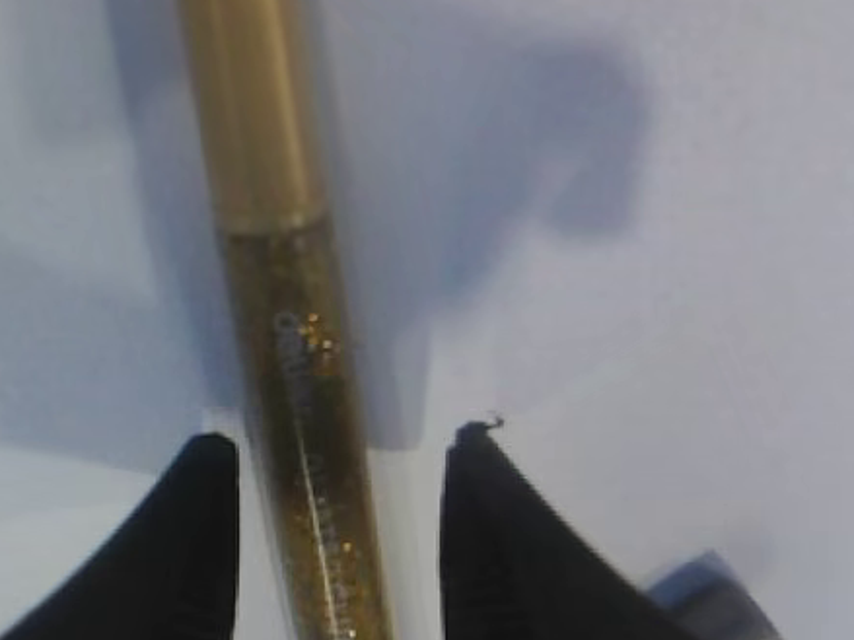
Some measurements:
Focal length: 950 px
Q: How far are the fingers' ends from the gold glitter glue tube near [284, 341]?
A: 2.3cm.
